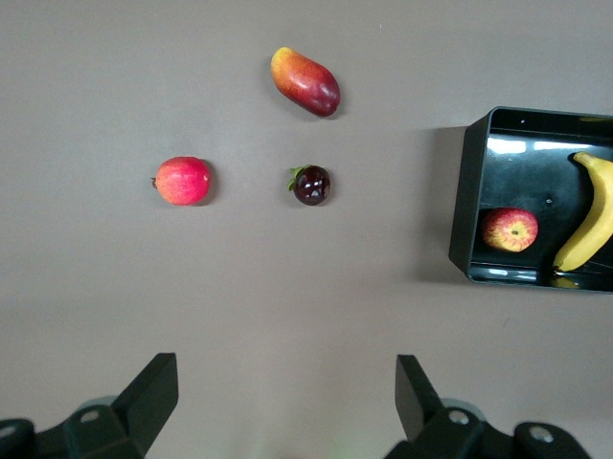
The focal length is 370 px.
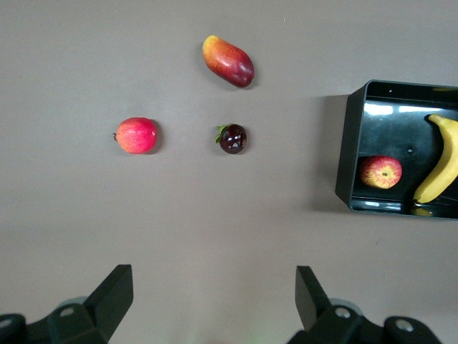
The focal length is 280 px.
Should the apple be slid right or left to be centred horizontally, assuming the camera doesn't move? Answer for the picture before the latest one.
Left.
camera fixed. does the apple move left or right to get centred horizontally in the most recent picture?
Left.
